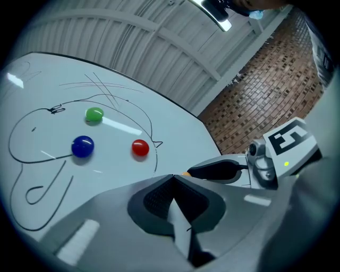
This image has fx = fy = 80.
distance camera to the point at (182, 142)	9 inches
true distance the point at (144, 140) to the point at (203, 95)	73 inches
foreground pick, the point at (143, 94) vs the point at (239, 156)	the point at (239, 156)
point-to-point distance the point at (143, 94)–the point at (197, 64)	59 inches
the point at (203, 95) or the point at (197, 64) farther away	the point at (203, 95)
